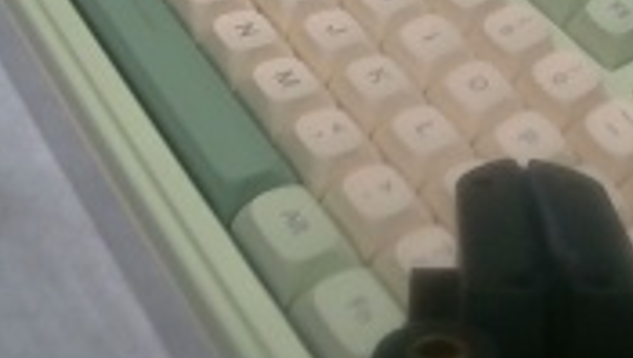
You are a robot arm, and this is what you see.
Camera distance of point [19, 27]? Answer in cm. 22
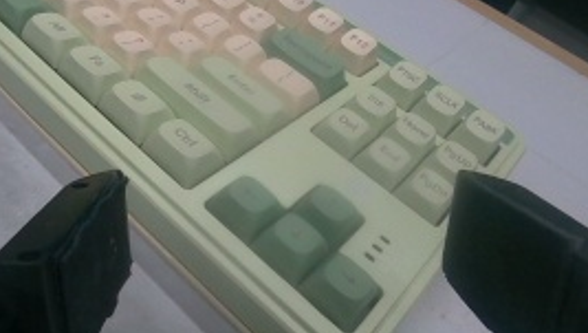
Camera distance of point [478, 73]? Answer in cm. 33
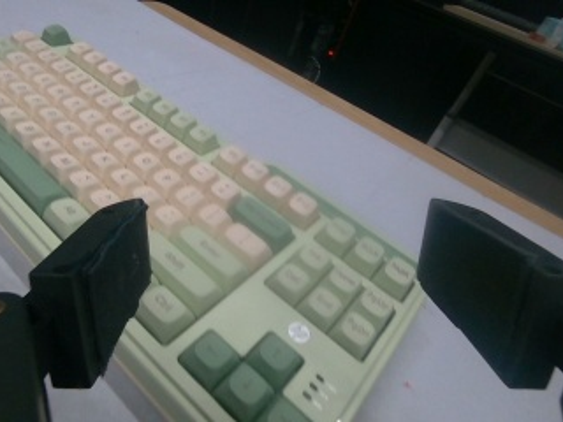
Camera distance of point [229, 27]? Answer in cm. 149
